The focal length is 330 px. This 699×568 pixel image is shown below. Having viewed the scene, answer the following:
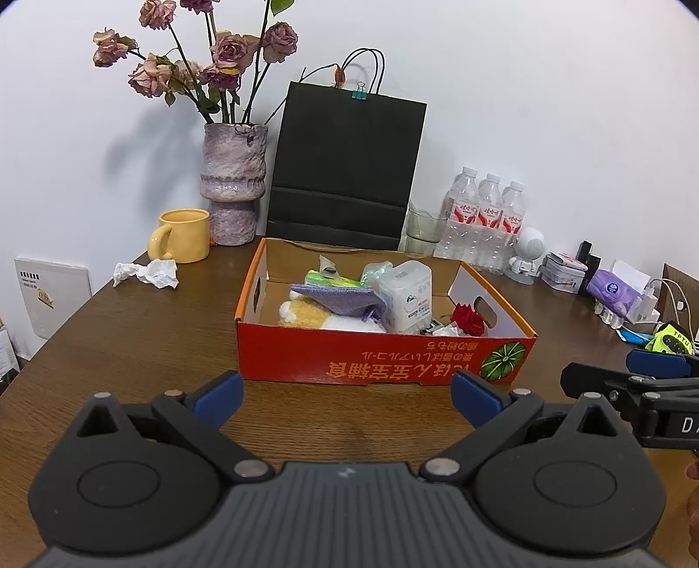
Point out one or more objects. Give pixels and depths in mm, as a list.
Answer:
- yellow mug [181,236]: 492 mm
- cotton-swab tub [406,295]: 372 mm
- orange cardboard box [350,363]: 309 mm
- purple cloth [341,299]: 323 mm
- yellow-white plush [306,315]: 333 mm
- black paper bag [345,166]: 556 mm

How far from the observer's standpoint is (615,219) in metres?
0.712

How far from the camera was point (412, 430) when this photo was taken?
0.285 meters

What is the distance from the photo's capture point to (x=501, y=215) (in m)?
0.665

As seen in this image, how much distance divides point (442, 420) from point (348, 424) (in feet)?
0.315

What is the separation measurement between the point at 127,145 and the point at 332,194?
53.6 cm

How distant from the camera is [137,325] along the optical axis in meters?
0.348

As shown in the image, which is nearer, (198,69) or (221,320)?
(221,320)

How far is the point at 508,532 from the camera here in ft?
0.125

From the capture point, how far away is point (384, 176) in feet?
1.843

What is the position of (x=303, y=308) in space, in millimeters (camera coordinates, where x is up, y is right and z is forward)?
(-16, -46, 338)

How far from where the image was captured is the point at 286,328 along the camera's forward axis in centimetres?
28.1

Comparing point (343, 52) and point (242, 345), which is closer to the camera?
point (242, 345)

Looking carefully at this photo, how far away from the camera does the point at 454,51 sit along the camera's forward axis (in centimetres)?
53.5

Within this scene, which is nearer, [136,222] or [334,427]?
[334,427]

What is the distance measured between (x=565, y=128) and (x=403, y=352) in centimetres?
73.9

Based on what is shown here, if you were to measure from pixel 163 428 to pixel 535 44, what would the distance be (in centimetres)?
91.1

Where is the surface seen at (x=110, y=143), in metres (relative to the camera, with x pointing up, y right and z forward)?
(0.371, -0.590, 0.587)
